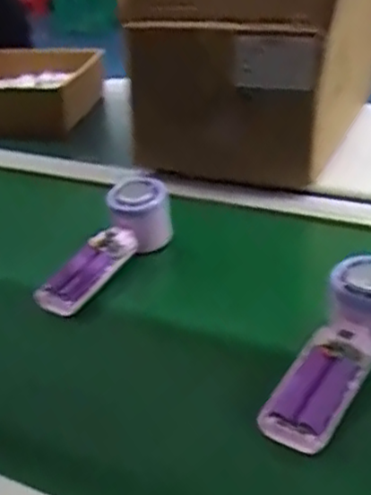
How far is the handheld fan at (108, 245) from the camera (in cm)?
64.4
